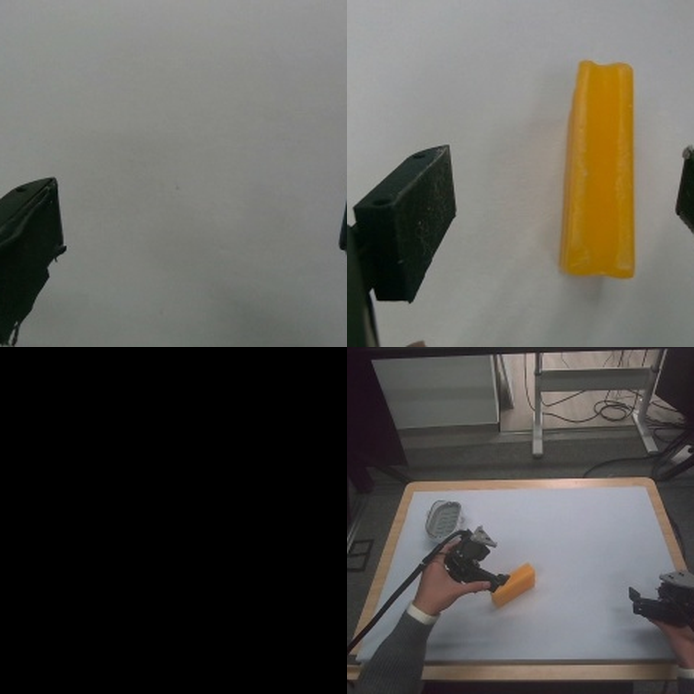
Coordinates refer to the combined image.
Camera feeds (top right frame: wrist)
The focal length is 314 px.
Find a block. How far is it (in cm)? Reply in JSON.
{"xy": [600, 169], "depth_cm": 15.1}
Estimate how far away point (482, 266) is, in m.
0.20
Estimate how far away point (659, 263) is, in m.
0.20
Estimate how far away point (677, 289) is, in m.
0.20
